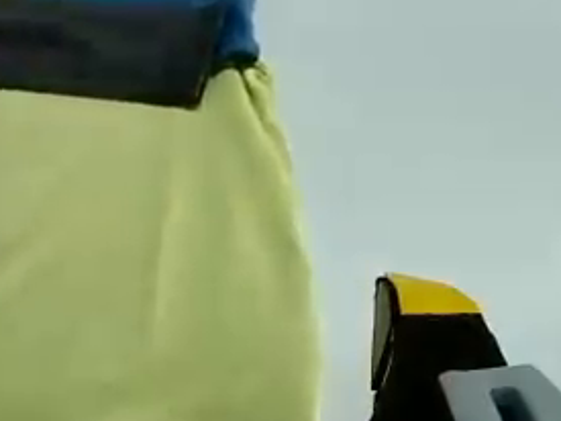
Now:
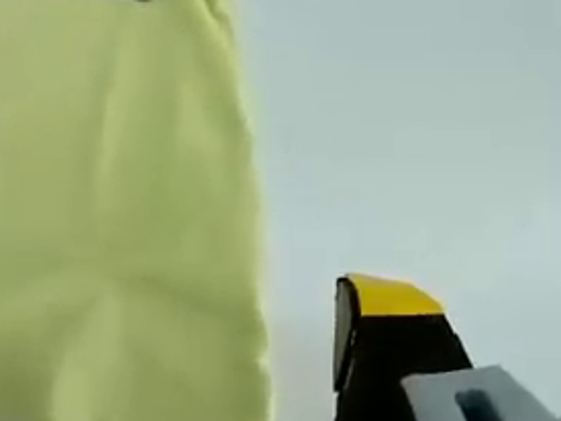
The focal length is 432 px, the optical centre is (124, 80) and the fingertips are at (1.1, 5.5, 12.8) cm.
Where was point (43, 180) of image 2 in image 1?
[99, 317]
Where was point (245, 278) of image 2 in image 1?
[302, 404]
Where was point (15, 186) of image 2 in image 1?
[69, 323]
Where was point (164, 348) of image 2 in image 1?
out of view
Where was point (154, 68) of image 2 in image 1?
[206, 190]
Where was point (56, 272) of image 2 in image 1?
[117, 410]
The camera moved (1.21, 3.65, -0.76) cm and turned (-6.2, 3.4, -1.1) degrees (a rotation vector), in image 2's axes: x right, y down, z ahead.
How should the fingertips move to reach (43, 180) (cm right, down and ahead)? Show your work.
Match in image 1: (99, 317)
Lens distortion: too large to triangulate
Depth by eye ≈ 17.2 cm
Right of the camera = (x - centre x) * depth / focal length = (43 - 124) * 17.2 / 432 = -3.2 cm
Down from the camera = (y - centre y) * depth / focal length = (180 - 80) * 17.2 / 432 = 4.0 cm
From the fingertips = (right, down, depth) - fingertips = (-3.2, 4.0, 17.2) - (1.1, 5.5, 12.8) = (-4.3, -1.5, 4.4) cm
If I closed now, would that point be between the fingertips? no
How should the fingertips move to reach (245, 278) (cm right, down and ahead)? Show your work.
Match in image 1: (302, 404)
Lens distortion: too large to triangulate
Depth by eye ≈ 13.7 cm
Right of the camera ≈ 4.3 cm
Down from the camera ≈ 7.0 cm
From the fingertips = (right, down, depth) - fingertips = (4.3, 7.0, 13.7) - (1.1, 5.5, 12.8) = (3.2, 1.5, 0.9) cm
If I closed now, would that point be between the fingertips? maybe
